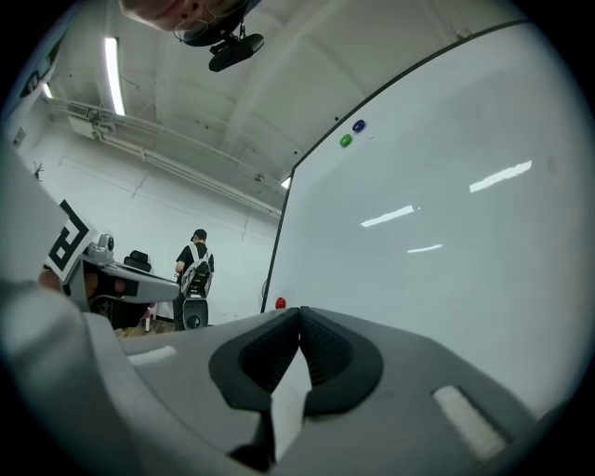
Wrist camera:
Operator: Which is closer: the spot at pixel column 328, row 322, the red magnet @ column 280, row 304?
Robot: spot at pixel column 328, row 322
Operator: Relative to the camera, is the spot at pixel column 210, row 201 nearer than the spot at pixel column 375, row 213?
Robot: No
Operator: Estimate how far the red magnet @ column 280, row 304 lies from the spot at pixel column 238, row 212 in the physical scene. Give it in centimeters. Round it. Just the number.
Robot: 310
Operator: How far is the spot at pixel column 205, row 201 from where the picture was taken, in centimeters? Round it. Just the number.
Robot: 262
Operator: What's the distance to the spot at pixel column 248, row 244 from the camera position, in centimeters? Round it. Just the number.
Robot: 301
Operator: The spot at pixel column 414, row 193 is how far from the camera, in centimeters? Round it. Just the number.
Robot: 12
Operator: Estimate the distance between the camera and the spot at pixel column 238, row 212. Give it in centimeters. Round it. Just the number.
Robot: 299
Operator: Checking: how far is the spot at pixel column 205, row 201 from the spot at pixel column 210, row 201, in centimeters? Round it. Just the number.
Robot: 10
